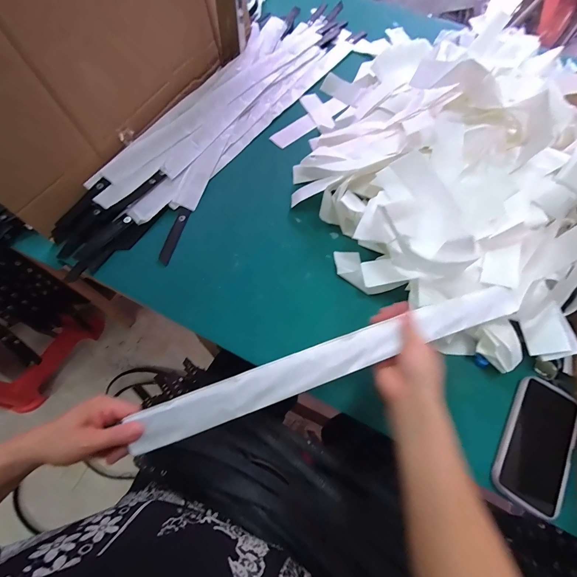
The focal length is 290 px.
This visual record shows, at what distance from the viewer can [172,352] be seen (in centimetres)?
111.6

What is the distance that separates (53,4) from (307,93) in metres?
0.504

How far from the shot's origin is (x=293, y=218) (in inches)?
22.43

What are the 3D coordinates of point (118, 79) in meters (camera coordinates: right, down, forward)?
(-0.317, -0.389, 0.549)

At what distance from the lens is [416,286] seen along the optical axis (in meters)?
0.459

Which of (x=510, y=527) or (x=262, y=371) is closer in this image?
(x=262, y=371)

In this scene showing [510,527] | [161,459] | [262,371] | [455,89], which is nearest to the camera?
[262,371]

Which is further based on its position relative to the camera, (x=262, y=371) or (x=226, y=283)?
(x=226, y=283)

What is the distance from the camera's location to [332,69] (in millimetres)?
786

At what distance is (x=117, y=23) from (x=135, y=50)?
1.83 inches

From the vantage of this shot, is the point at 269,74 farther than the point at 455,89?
Yes

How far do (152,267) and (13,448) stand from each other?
0.295 meters

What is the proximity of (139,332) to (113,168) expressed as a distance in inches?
33.41

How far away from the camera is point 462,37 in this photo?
2.662 ft

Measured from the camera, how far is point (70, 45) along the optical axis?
1.523 ft

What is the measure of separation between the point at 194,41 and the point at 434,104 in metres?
0.539

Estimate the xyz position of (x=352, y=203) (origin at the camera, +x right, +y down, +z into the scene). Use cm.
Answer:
(11.5, -15.1, 52.4)

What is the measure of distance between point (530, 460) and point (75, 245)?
85.0 cm

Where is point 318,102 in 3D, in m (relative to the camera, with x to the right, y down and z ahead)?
(0.074, -0.459, 0.728)

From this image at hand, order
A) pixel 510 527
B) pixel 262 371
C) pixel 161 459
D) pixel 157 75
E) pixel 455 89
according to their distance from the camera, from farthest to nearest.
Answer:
pixel 510 527 > pixel 157 75 > pixel 455 89 > pixel 161 459 > pixel 262 371

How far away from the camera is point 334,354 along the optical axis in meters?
0.359

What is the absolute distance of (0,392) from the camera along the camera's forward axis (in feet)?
3.413

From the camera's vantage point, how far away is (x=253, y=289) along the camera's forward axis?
51.0 cm
